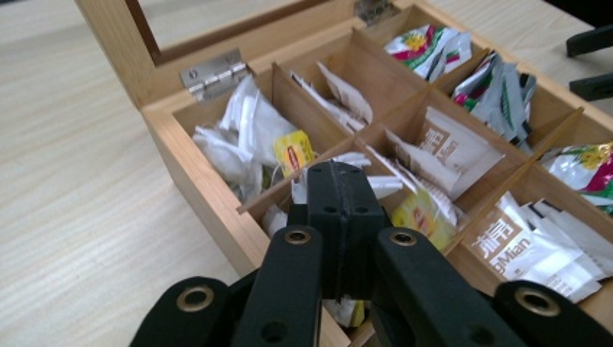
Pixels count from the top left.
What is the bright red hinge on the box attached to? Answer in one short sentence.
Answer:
The hinge is silver, not red, and it joins the lid to the box.
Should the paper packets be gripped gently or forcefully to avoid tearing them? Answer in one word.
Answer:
Gently
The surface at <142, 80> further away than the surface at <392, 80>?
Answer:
No
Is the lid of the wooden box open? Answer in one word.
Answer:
Yes
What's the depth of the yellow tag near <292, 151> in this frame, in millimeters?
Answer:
174 mm
